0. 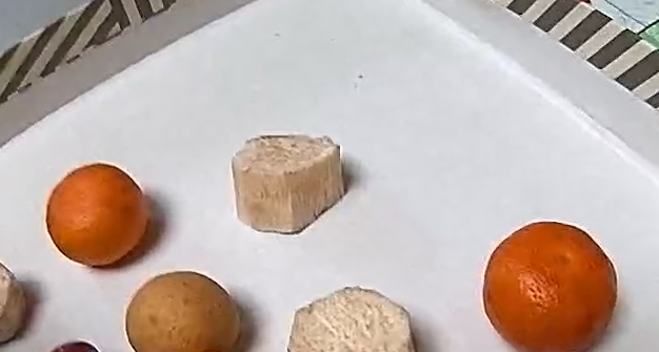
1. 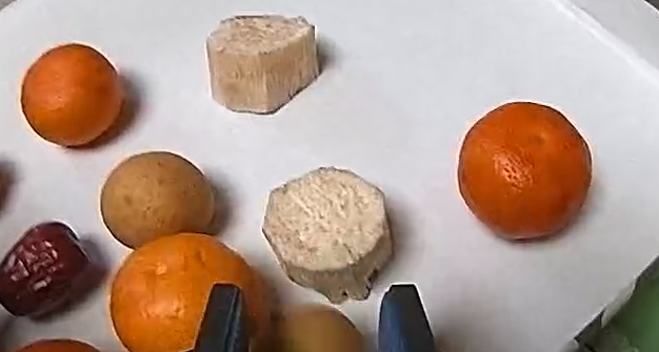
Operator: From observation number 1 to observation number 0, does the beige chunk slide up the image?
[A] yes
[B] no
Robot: [B]
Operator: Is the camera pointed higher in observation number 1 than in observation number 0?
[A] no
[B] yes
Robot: [A]
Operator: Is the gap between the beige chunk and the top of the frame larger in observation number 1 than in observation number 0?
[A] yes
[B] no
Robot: [B]
